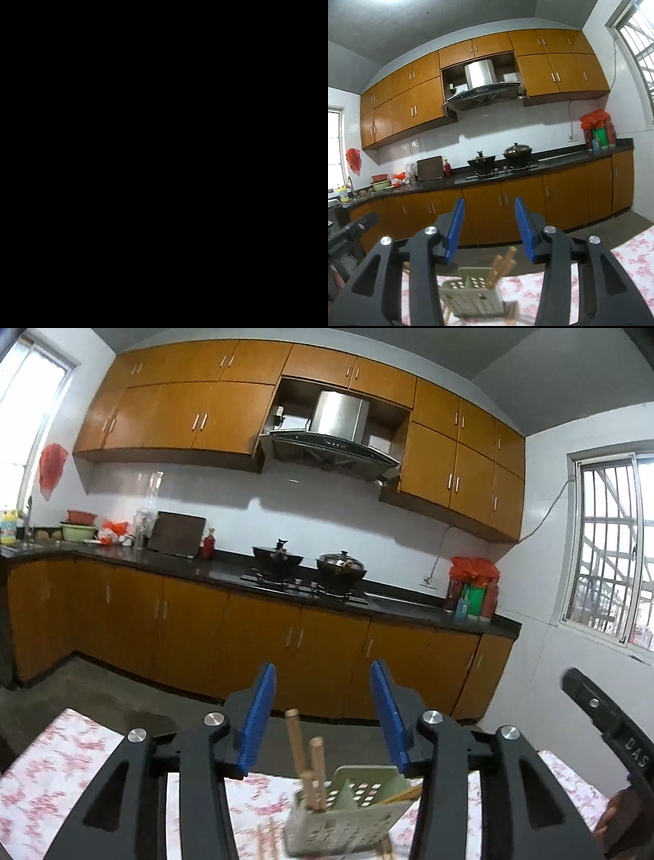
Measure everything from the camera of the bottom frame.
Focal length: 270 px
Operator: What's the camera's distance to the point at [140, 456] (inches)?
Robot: 55.9 in.
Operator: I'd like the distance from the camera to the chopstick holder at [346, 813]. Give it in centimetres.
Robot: 20.0 cm.
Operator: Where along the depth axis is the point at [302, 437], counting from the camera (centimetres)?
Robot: 132.4 cm.
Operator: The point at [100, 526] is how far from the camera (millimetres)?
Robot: 1532 mm.
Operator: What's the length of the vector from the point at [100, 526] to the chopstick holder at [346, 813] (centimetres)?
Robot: 238.8 cm.
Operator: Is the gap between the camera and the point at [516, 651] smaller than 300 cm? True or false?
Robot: True.
